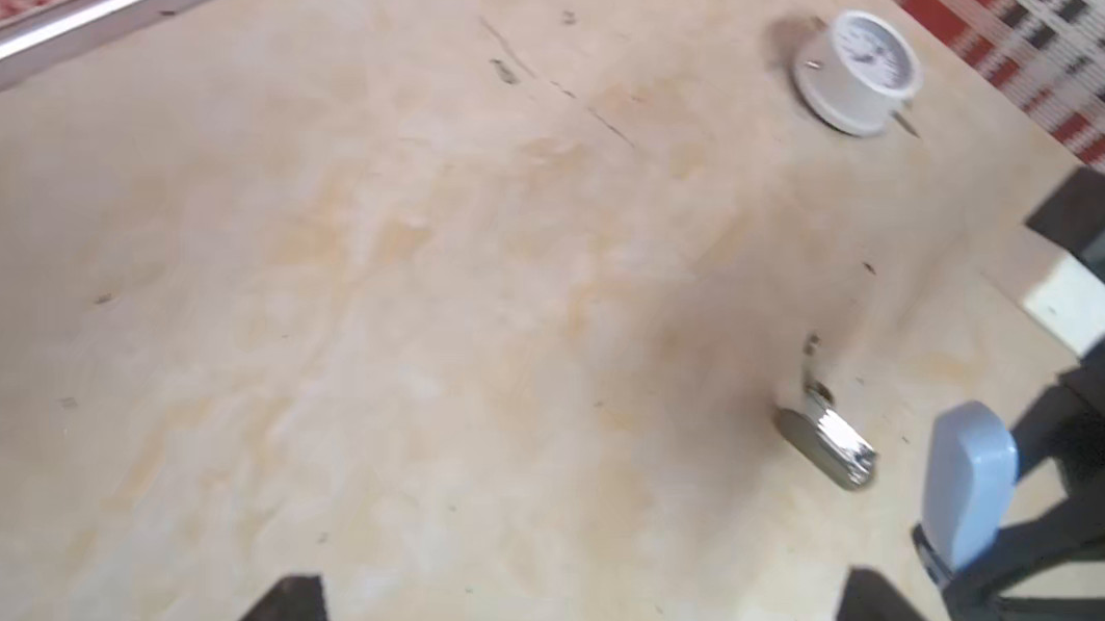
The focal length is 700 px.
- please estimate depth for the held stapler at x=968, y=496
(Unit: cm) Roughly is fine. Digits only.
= 24
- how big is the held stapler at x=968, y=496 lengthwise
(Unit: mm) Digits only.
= 59
